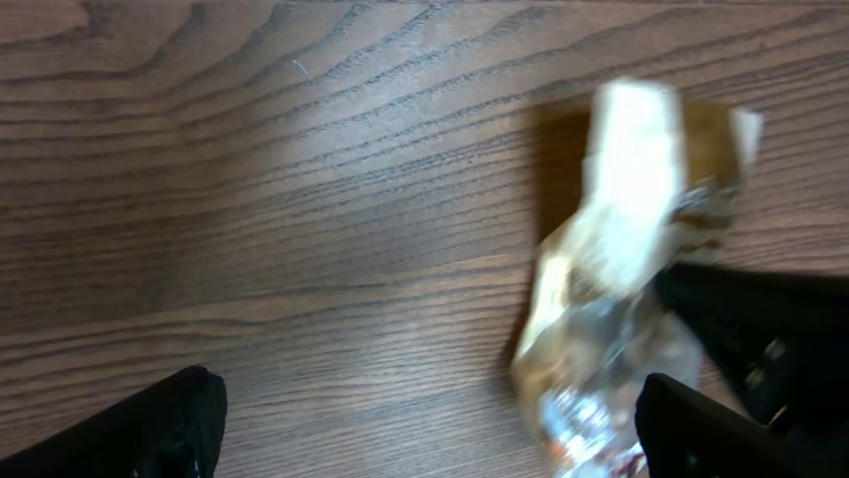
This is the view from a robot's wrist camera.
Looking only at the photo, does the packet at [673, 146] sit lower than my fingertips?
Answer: No.
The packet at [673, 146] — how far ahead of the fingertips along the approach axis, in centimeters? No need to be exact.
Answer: 13cm.
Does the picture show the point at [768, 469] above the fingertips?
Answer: No.
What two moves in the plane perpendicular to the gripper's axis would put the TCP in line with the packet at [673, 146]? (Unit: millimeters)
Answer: Right 118mm, then up 22mm.
